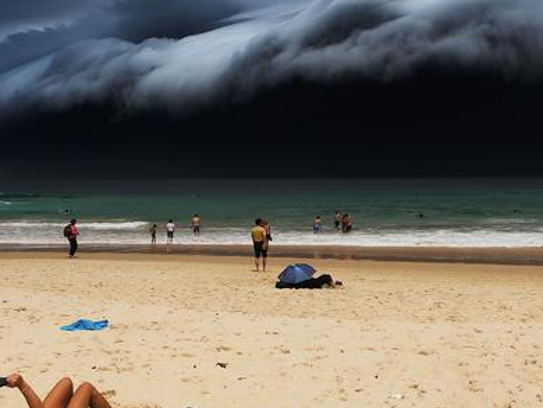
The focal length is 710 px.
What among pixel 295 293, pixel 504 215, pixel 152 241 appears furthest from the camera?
pixel 504 215

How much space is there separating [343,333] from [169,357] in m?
3.57

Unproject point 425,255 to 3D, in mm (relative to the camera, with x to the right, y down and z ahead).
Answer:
(7573, 2532, 35762)

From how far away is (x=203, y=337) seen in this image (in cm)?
1284

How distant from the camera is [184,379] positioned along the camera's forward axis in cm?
1010

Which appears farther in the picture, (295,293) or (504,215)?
(504,215)

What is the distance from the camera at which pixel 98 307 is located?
16247mm

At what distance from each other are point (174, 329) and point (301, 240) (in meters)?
33.4

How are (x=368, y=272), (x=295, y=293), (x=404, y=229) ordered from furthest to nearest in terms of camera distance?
(x=404, y=229), (x=368, y=272), (x=295, y=293)

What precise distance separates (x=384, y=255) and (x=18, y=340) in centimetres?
2585

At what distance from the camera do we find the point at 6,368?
1062 cm

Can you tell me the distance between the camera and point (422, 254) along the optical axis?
36546 mm

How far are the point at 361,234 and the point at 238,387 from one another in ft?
134

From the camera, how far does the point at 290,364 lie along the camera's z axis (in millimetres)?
10988

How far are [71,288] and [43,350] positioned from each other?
9299mm

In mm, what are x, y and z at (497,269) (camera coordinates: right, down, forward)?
(9122, 2632, 29463)

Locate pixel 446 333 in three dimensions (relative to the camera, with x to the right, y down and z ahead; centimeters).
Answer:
(319, 236, 1334)

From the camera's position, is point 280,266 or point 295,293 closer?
point 295,293

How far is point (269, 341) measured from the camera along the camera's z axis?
12.5 m

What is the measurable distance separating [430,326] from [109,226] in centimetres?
4941

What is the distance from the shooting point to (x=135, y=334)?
42.7 ft

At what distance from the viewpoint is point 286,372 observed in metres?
10.5

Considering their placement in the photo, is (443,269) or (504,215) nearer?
(443,269)
